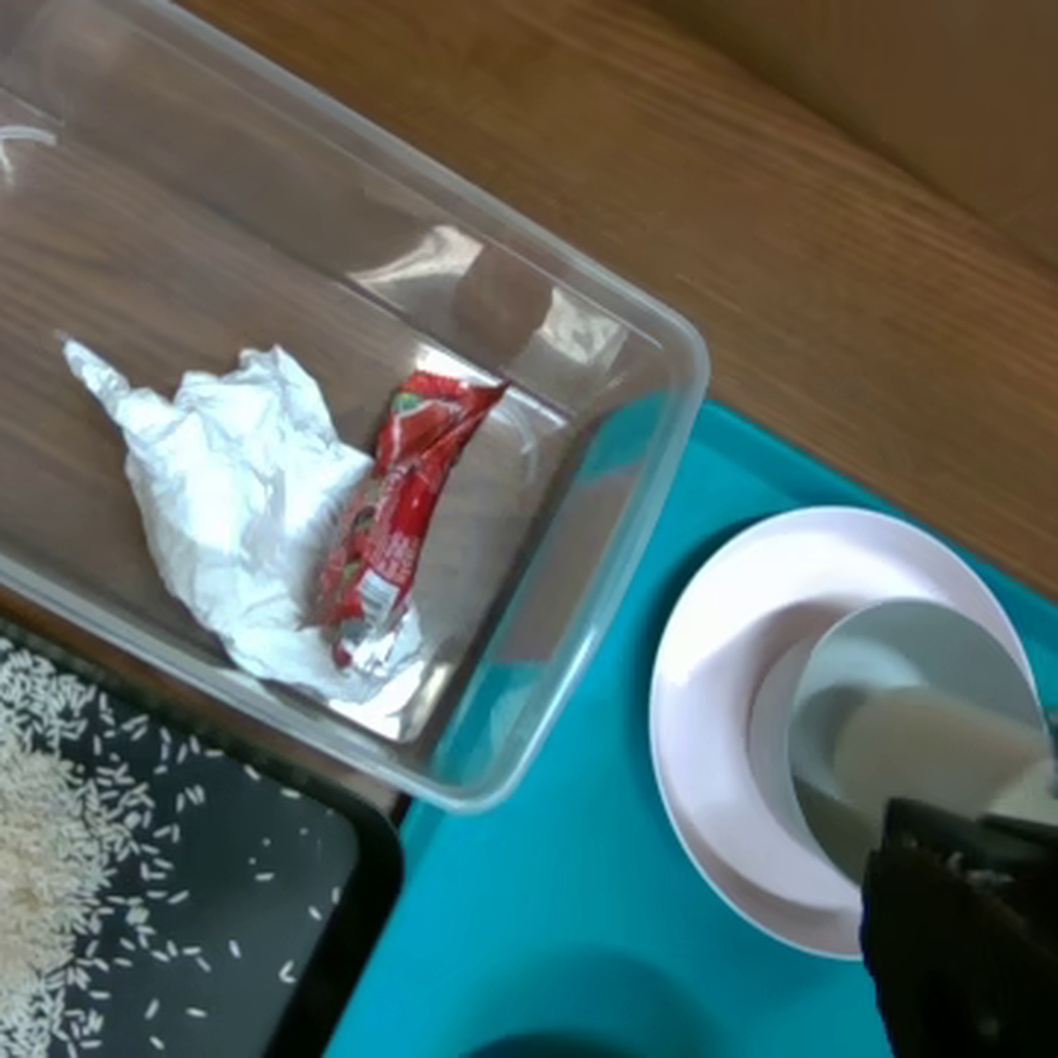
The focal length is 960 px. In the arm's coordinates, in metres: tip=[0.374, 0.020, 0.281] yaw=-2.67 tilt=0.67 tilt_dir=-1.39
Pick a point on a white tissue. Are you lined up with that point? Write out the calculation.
White tissue: pixel (245, 471)
Spot straight below the gripper: (245, 751)
Error right in the image: about -0.006 m
Error up in the image: about 0.101 m
Image right, in the arm's axes = (cos(yaw), sin(yaw)) = (cos(-2.67), sin(-2.67)) = (-0.891, -0.454)
Image up, in the arm's axes = (-sin(yaw), cos(yaw)) = (0.454, -0.891)
Move = error right * image right + error up * image up = -0.006 * (-0.891, -0.454) + 0.101 * (0.454, -0.891) = (0.051, -0.087) m
Goal = tip + move = (0.374, 0.020) + (0.051, -0.087) = (0.425, -0.067) m
Distance to move = sqrt(0.051^2 + (-0.087)^2) = 0.101 m
Lined up (within 0.02 m)? 0.101 >= 0.02, so no
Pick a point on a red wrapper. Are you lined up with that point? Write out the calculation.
Red wrapper: pixel (442, 407)
Spot straight below the gripper: (245, 751)
Error right in the image: about 0.074 m
Error up in the image: about 0.140 m
Image right, in the arm's axes = (cos(yaw), sin(yaw)) = (cos(-2.67), sin(-2.67)) = (-0.891, -0.454)
Image up, in the arm's axes = (-sin(yaw), cos(yaw)) = (0.454, -0.891)
Move = error right * image right + error up * image up = 0.074 * (-0.891, -0.454) + 0.140 * (0.454, -0.891) = (-0.002, -0.158) m
Goal = tip + move = (0.374, 0.020) + (-0.002, -0.158) = (0.372, -0.138) m
Distance to move = sqrt((-0.002)^2 + (-0.158)^2) = 0.158 m
Lined up (within 0.02 m)? 0.158 >= 0.02, so no
